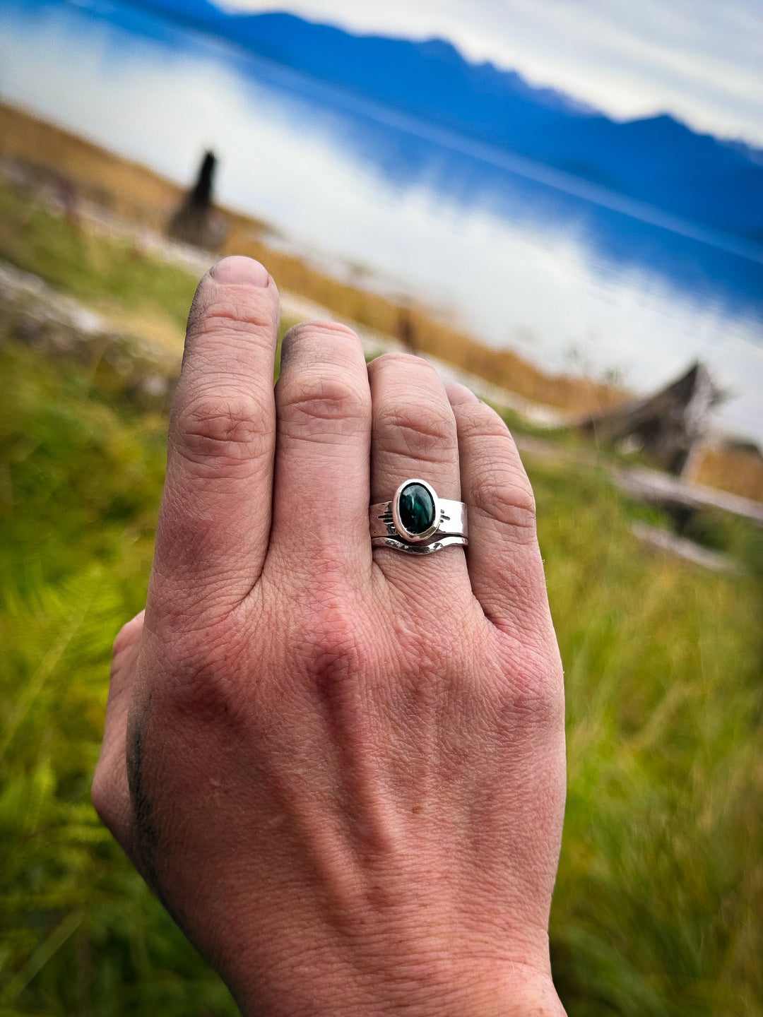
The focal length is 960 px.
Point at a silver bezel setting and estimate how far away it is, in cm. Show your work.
Pixel: (397, 513)
Edge pixels: (414, 477), (416, 543)
Span in the image = sqrt((416 - 414)**2 + (543 - 477)**2) = 66 px
True span ~ 1.4 cm
Distance = focal length * true span / span in the image = 960 * 1.4 / 66 = 20.4 cm
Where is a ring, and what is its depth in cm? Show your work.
Pixel: (418, 520)
Edge pixels: (369, 519), (465, 522)
Span in the image = sqrt((465 - 369)**2 + (522 - 519)**2) = 96 px
True span ~ 2.0 cm
Distance = focal length * true span / span in the image = 960 * 2.0 / 96 = 20.0 cm
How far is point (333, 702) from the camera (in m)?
0.196
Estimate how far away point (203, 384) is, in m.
0.195
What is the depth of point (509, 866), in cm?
20.2
